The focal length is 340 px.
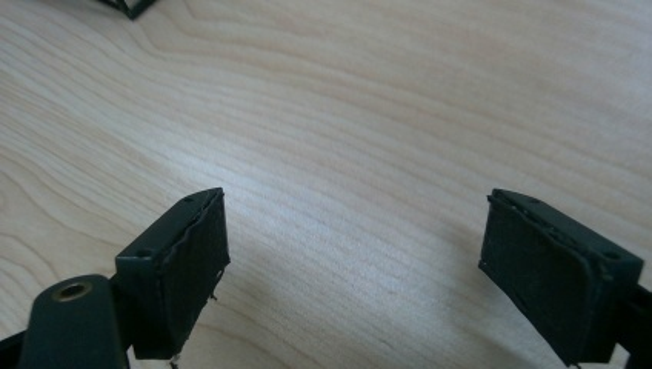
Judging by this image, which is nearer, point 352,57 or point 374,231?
point 374,231

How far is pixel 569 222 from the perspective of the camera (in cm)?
7.1

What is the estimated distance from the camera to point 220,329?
0.348ft

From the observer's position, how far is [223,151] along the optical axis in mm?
134

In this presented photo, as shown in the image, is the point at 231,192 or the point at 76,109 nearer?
the point at 231,192

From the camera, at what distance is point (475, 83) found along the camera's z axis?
0.458ft

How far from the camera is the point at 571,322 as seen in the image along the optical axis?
0.065 metres

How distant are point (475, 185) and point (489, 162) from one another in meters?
0.011

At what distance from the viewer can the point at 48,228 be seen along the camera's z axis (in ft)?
0.411

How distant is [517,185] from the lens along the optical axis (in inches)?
4.69

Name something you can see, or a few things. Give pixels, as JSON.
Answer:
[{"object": "rack", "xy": [126, 8]}]

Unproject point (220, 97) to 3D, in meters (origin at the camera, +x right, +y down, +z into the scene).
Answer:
(-0.046, -0.038, 0.146)

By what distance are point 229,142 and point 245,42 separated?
0.185ft

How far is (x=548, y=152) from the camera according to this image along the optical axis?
0.405 ft

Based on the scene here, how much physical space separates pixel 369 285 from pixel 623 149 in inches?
4.18

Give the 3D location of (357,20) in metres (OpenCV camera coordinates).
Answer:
(0.015, -0.079, 0.161)

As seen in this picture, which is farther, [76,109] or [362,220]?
[76,109]

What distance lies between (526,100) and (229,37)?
13.6cm
